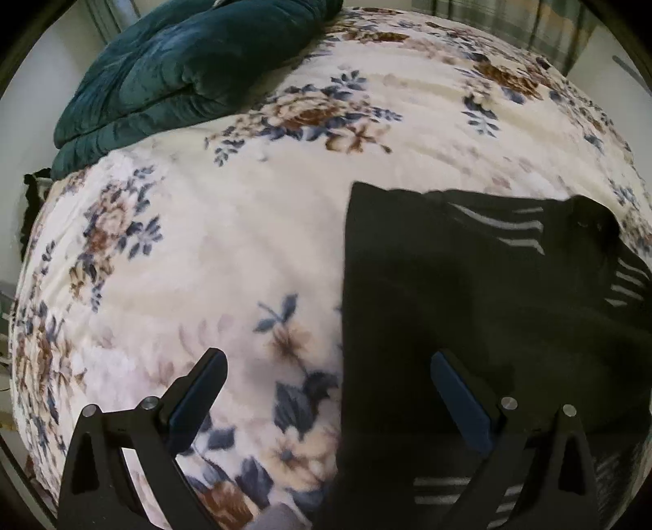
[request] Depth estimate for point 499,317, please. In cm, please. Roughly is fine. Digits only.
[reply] 14
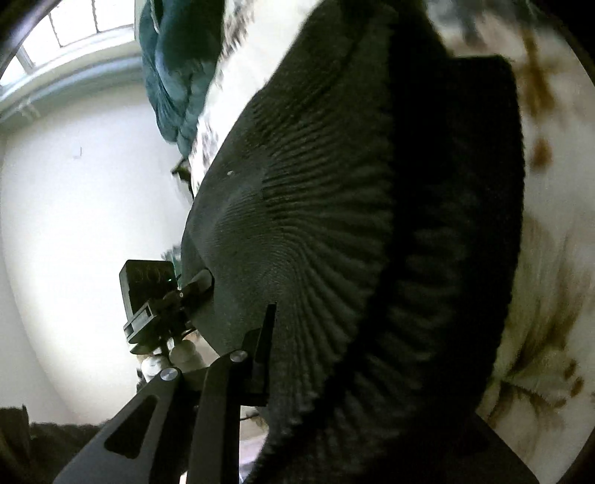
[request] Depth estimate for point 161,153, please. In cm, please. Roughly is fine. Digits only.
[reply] 179
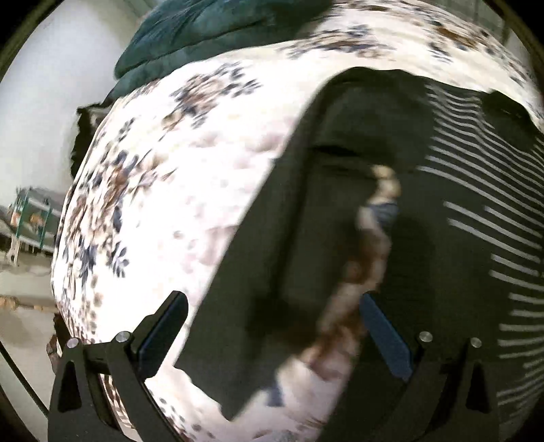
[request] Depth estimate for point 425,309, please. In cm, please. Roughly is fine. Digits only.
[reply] 13
